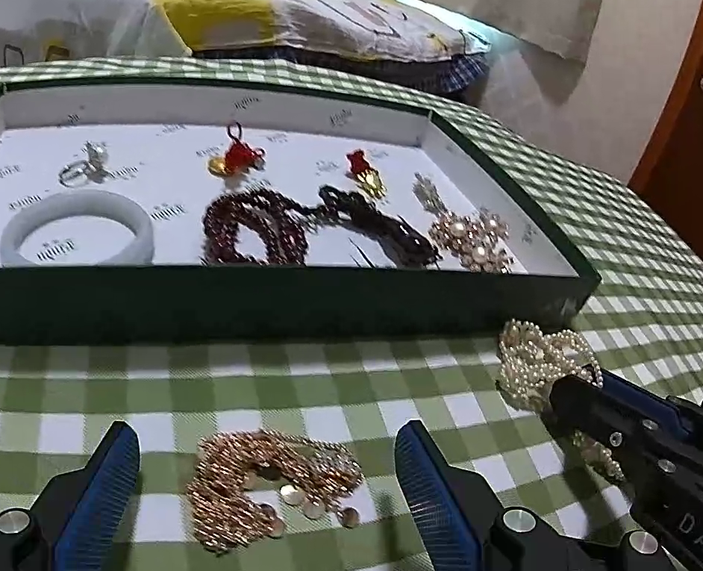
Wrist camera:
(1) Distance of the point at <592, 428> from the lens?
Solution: Roughly 15.1 cm.
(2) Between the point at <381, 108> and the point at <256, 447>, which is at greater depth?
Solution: The point at <381, 108>.
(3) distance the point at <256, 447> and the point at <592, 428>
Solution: Roughly 12.3 cm.
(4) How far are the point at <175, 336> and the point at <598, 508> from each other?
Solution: Roughly 17.8 cm.
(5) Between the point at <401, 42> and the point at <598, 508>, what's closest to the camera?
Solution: The point at <598, 508>.
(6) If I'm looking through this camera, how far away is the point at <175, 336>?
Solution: Roughly 15.2 cm.
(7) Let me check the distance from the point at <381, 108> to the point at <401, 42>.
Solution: Roughly 84.8 cm.
